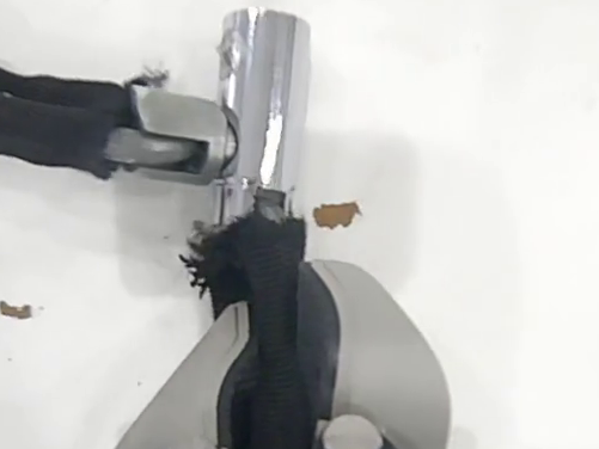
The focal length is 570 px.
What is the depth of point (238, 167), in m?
0.112
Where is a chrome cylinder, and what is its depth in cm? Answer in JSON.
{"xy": [264, 48], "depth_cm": 11.0}
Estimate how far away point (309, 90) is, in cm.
12.7
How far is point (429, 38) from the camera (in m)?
0.125
